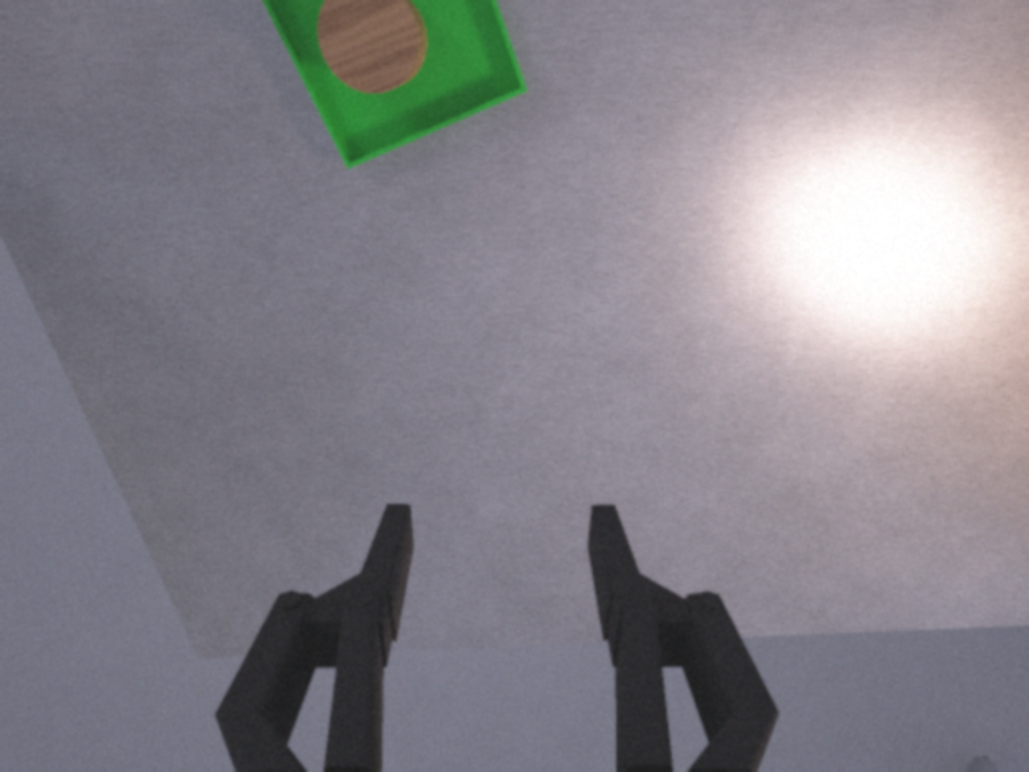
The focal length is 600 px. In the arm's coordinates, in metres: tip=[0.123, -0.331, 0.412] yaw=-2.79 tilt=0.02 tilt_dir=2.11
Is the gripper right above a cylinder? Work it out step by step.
Cylinder: pixel (372, 42)
Where the gripper would land: (502, 222)
Offset right in the image ≈ -0.074 m
Offset up in the image ≈ 0.114 m
Image right, in the arm's axes = (cos(yaw), sin(yaw)) = (cos(-2.79), sin(-2.79)) = (-0.939, -0.344)
Image up, in the arm's axes = (-sin(yaw), cos(yaw)) = (0.344, -0.939)
Move = offset right × image right + offset up × image up = -0.074 × (-0.939, -0.344) + 0.114 × (0.344, -0.939) = (0.109, -0.082) m
New position = tip + move = (0.123, -0.331) + (0.109, -0.082) = (0.232, -0.413) m
Distance to move = √(0.109² + (-0.082)²) = 0.136 m
Lined up (within 0.02 m)? 0.136 ≥ 0.02, so no
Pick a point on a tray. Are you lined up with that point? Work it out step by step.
Tray: pixel (425, 105)
Where the gripper would land: (502, 222)
Offset right in the image ≈ -0.051 m
Offset up in the image ≈ 0.077 m
Image right, in the arm's axes = (cos(yaw), sin(yaw)) = (cos(-2.79), sin(-2.79)) = (-0.939, -0.344)
Image up, in the arm's axes = (-sin(yaw), cos(yaw)) = (0.344, -0.939)
Move = offset right × image right + offset up × image up = -0.051 × (-0.939, -0.344) + 0.077 × (0.344, -0.939) = (0.074, -0.055) m
New position = tip + move = (0.123, -0.331) + (0.074, -0.055) = (0.197, -0.386) m
Distance to move = √(0.074² + (-0.055)²) = 0.092 m
Lined up (within 0.02 m)? 0.092 ≥ 0.02, so no
